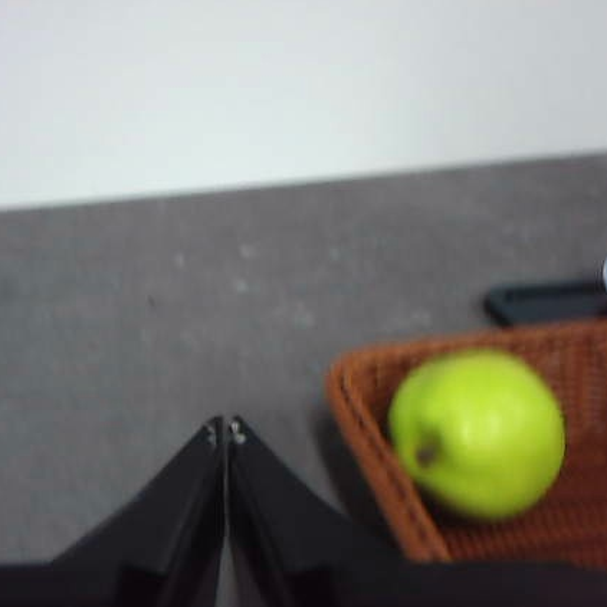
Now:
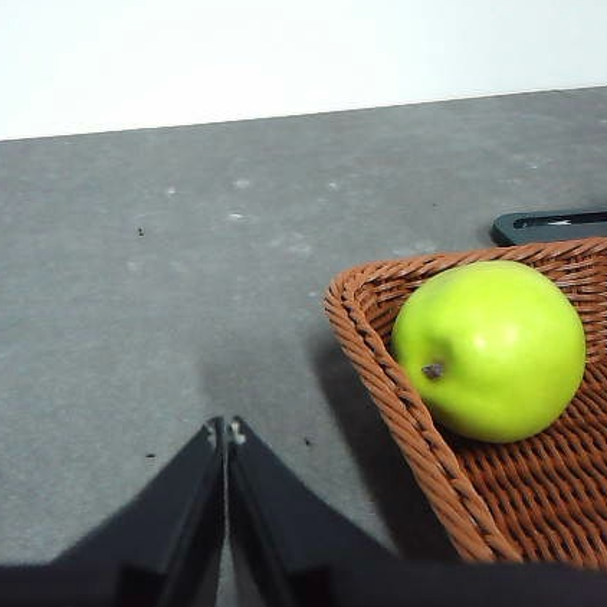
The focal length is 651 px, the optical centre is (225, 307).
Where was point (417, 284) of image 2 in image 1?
[410, 371]
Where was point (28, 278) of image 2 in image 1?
[45, 347]
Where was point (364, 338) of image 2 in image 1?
[361, 423]
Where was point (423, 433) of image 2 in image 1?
[412, 514]
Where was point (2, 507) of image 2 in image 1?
hidden
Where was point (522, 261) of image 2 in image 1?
[508, 344]
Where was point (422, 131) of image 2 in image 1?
[419, 199]
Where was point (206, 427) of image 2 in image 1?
on the gripper
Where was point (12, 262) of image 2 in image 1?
[30, 331]
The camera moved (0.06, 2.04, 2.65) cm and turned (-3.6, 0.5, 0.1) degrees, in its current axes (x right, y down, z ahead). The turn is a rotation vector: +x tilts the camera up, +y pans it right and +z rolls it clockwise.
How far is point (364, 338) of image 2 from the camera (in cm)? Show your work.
Match in image 1: (361, 423)
Lens distortion: small
Without the rotation = (361, 423) rotated by (3.6, -0.5, -0.1) degrees = (354, 381)
Disparity in y = 381 − 338 = 43 px
Pixels from centre = 381 − 307 = 74 px
Depth = (focal length × move down − pixels from centre × move ahead) ÷ disparity = (651 × 2.04 − 74 × 2.65) ÷ 43 = (1328.04 − 196.1) ÷ 43 = 1131.94 ÷ 43 = 26.3 cm
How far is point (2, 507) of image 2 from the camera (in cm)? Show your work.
Match in image 1: hidden, so can't triangulate
Depth by eye ≈ 28.1 cm
